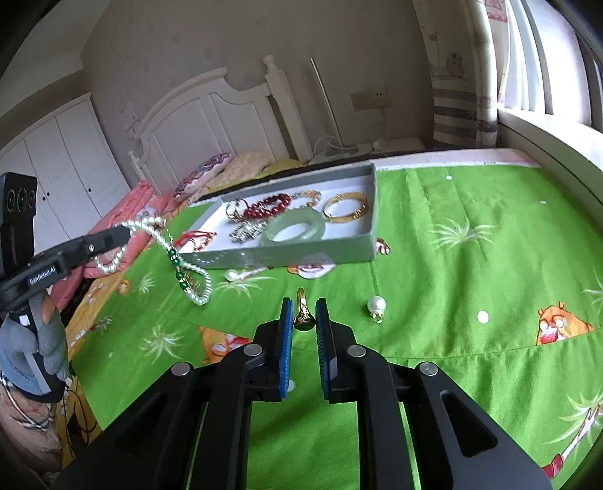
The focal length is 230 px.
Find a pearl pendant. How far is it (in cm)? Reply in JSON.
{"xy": [375, 305], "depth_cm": 15.8}
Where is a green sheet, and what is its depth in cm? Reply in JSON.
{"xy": [488, 247], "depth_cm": 16.0}
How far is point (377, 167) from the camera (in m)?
0.368
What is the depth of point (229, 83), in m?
0.949
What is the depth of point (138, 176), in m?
1.678
